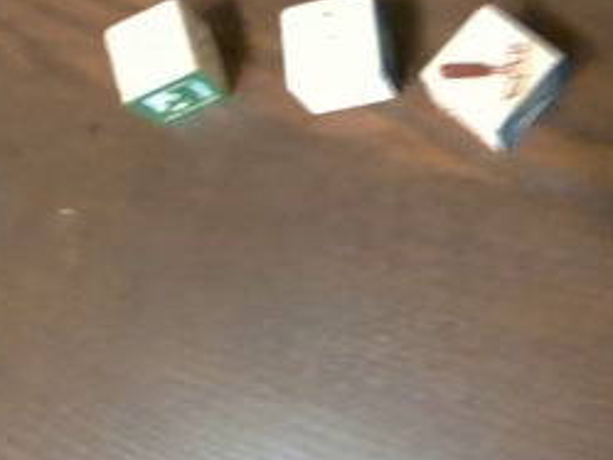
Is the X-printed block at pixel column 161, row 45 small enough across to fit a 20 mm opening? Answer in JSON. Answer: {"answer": false}
